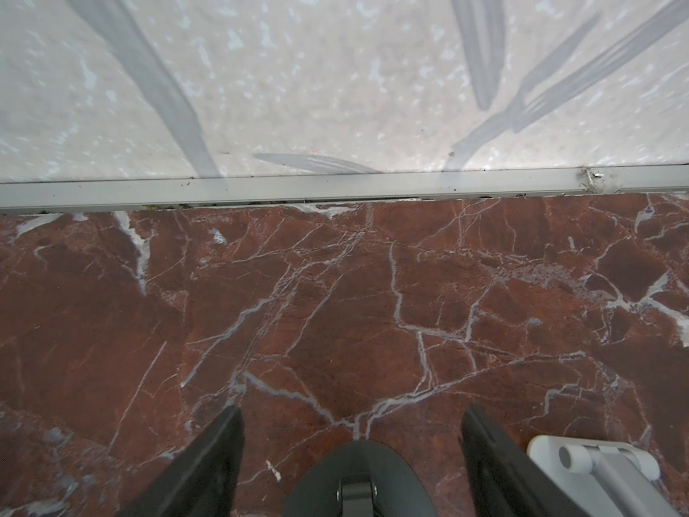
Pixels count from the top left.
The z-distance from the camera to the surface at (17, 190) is 23.6 cm.
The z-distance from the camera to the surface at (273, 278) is 19.8 cm.
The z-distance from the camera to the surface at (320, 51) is 15.7 cm.
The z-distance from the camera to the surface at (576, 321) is 18.8 cm.
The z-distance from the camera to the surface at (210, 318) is 19.1 cm.
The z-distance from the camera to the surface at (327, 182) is 24.3 cm.
